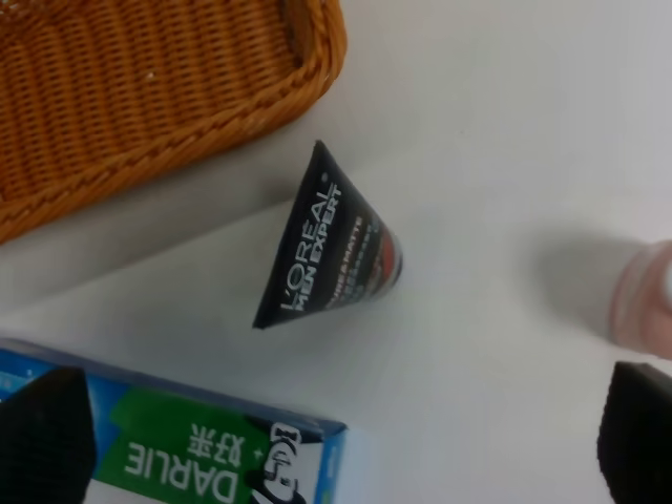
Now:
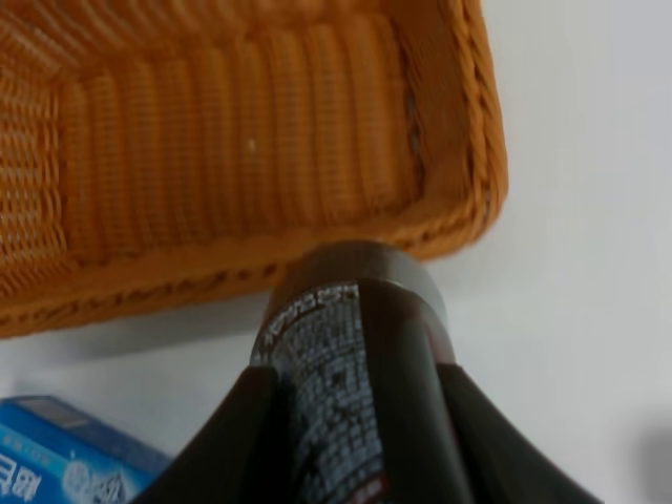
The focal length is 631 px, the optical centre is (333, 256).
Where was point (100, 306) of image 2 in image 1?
[17, 216]
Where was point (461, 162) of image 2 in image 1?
[308, 29]
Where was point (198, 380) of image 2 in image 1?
[140, 298]
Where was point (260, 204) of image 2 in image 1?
[166, 127]
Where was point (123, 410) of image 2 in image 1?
[78, 339]
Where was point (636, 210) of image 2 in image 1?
[492, 62]
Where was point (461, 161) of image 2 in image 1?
[308, 28]
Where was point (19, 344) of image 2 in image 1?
out of view
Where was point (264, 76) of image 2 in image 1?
[151, 12]
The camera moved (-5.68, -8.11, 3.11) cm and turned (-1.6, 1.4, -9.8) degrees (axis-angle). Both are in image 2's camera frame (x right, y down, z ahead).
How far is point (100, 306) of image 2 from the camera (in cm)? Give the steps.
Same point in image 1: (17, 216)
Lens distortion: small
Without the rotation = (17, 216) rotated by (1.6, -1.4, 9.8) degrees = (10, 142)
Disparity in y = 142 - 306 = -164 px
Pixels from centre = 142 - 256 = -114 px
Depth = (focal length × move down - pixels from centre × move ahead) / disparity = (631 × (-8.11) - (-114) × 3.11) / (-164) = (-5117.41 - (-354.54)) / (-164) = -4762.87 / (-164) = 29.0 cm
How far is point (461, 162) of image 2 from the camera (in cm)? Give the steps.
Same point in image 1: (308, 29)
Lens distortion: small
Without the rotation = (308, 29) rotated by (1.6, -1.4, 9.8) degrees = (333, 7)
Disparity in y = 7 - 162 = -155 px
Pixels from centre = 7 - 256 = -249 px
Depth = (focal length × move down - pixels from centre × move ahead) / disparity = (631 × (-8.11) - (-249) × 3.11) / (-155) = (-5117.41 - (-774.39)) / (-155) = -4343.02 / (-155) = 28.0 cm
